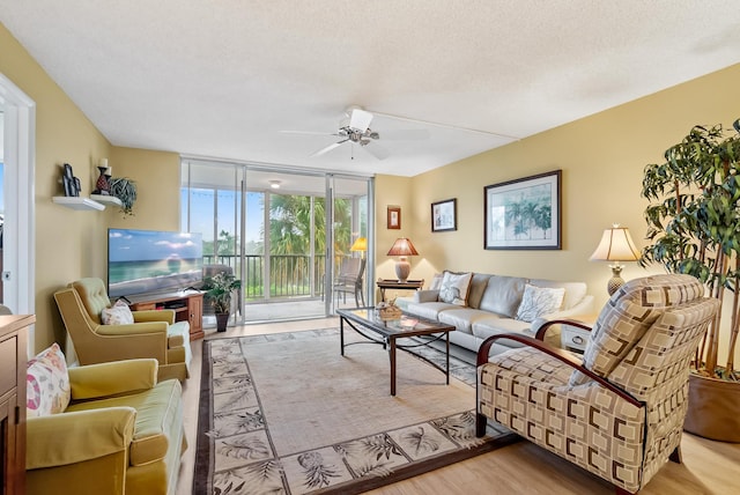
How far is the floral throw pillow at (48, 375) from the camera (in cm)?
156.2
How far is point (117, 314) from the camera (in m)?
2.990
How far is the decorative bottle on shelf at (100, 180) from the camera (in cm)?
370.5
